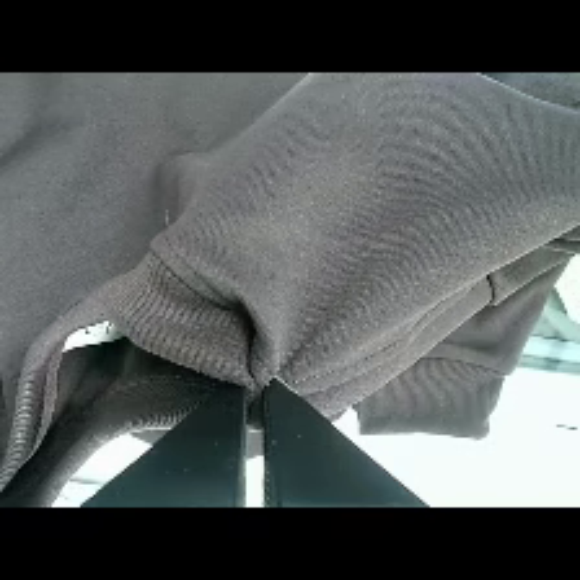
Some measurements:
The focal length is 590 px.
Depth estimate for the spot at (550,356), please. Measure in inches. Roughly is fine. Approximately 16 inches
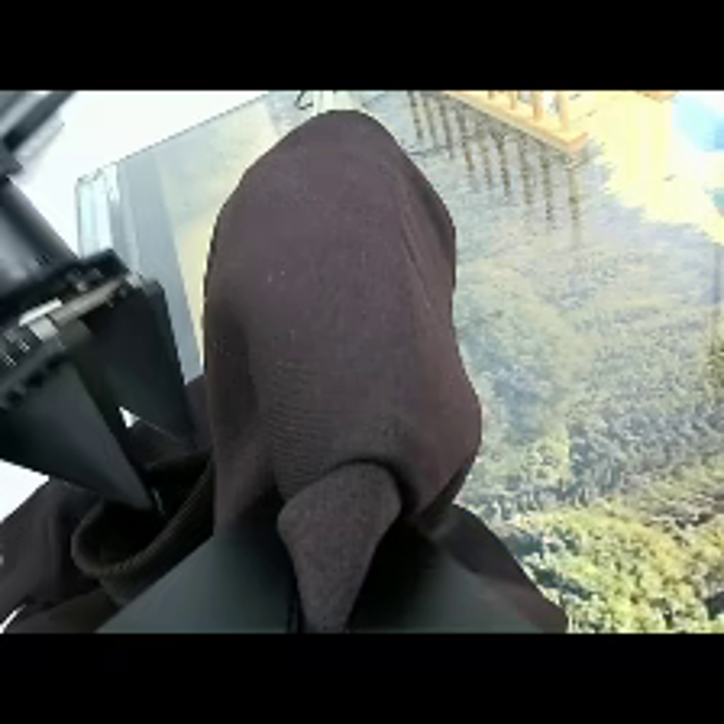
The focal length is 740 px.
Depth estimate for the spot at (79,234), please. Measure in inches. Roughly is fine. Approximately 36 inches
